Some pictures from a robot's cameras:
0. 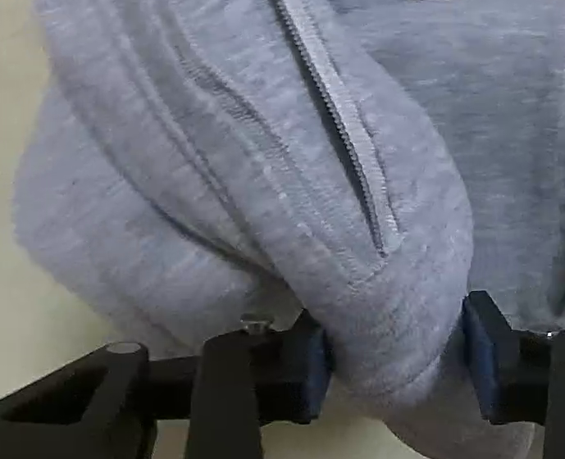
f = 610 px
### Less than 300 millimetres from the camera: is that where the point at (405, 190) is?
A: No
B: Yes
B: Yes

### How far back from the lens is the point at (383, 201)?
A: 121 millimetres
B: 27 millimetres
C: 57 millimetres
A: 121 millimetres

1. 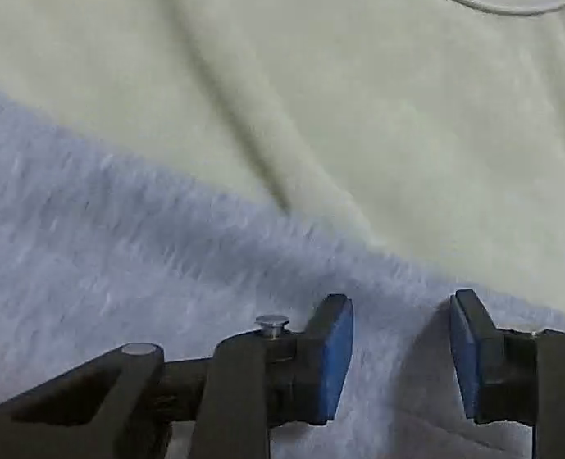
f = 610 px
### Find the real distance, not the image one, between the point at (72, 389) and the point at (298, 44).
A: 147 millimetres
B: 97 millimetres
A: 147 millimetres

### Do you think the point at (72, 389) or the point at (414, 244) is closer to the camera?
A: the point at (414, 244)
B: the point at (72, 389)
B: the point at (72, 389)

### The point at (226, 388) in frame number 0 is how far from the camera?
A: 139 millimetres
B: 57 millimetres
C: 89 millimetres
C: 89 millimetres

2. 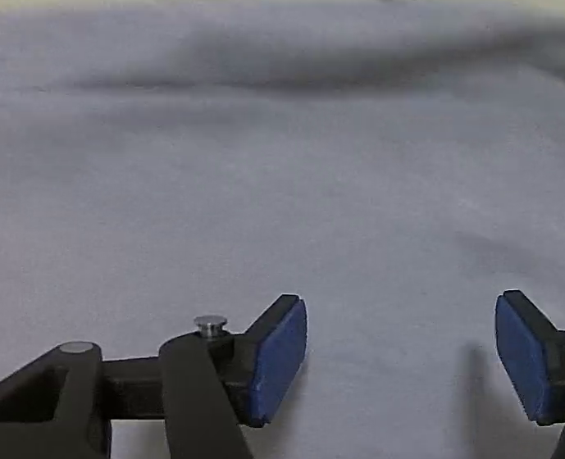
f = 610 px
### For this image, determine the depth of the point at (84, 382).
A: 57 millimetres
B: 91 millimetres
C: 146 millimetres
B: 91 millimetres

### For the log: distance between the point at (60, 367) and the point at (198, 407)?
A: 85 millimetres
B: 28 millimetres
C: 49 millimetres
B: 28 millimetres

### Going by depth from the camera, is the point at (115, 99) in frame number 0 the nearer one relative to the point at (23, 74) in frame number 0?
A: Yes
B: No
A: Yes

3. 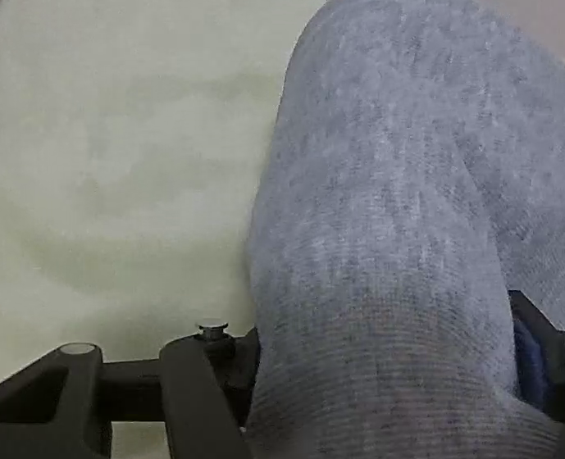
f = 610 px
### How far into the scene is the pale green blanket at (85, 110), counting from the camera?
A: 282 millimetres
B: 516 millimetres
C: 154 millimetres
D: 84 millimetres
A: 282 millimetres

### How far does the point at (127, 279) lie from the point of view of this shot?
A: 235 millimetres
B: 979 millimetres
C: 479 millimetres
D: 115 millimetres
A: 235 millimetres

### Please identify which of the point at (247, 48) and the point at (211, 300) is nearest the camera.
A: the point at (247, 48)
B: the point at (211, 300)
B: the point at (211, 300)

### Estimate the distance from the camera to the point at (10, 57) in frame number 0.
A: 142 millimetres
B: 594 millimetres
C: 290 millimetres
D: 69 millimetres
C: 290 millimetres

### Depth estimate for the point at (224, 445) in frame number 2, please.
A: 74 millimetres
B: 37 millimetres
A: 74 millimetres

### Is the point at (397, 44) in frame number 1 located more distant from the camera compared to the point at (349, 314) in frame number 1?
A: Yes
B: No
A: Yes

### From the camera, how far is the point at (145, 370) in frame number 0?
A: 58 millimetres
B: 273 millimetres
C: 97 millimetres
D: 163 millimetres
C: 97 millimetres

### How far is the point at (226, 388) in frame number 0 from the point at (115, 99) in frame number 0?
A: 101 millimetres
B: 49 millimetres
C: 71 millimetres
C: 71 millimetres

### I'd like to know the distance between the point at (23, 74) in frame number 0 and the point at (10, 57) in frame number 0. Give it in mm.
13 millimetres

